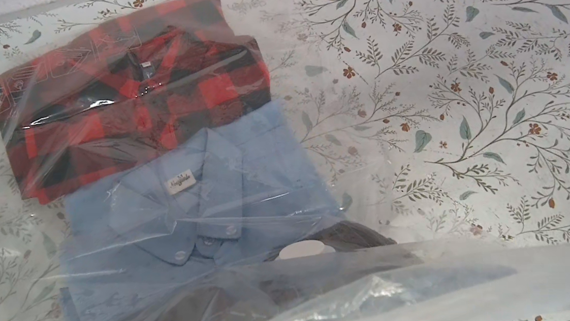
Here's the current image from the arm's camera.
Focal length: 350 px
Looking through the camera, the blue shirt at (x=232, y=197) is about 0.396 m away.
